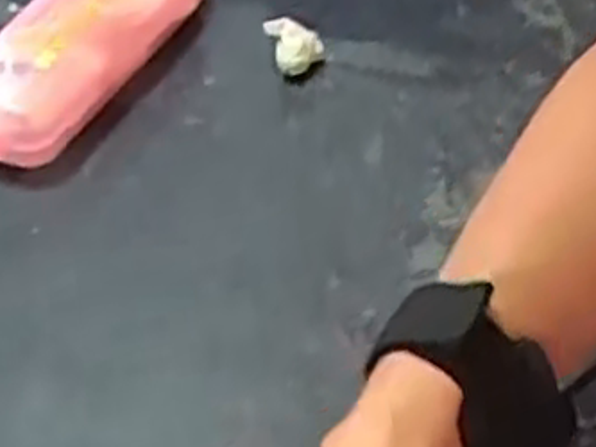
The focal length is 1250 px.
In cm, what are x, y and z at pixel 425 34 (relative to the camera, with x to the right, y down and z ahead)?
(5.8, -8.6, 56.7)

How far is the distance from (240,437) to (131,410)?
44 millimetres

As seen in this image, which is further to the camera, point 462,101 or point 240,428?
point 462,101

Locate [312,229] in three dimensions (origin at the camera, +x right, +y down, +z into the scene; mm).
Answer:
(6, 3, 508)

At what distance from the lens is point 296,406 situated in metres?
0.458

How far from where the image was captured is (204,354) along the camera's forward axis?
0.479 metres

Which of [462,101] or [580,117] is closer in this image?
[580,117]

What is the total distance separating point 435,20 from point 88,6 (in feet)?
0.520

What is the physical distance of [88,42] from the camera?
529 millimetres

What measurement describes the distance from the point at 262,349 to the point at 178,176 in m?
0.095

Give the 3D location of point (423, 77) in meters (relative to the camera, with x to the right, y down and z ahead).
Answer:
(0.056, -0.065, 0.554)

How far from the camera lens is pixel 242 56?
0.557 m

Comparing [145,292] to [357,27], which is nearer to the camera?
[145,292]

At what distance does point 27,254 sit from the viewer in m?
0.507

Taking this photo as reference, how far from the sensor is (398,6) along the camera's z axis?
572 millimetres

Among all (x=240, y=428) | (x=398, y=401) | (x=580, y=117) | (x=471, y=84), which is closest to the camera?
(x=398, y=401)

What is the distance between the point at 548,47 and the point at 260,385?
215mm

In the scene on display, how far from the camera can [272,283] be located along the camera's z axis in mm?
494

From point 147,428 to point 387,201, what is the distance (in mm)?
139

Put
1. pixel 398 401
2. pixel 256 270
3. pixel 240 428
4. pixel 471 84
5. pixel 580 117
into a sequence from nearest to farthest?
pixel 398 401 → pixel 580 117 → pixel 240 428 → pixel 256 270 → pixel 471 84

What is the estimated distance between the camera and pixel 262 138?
21.24 inches

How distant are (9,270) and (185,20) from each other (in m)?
0.145

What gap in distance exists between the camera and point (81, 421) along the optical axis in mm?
463
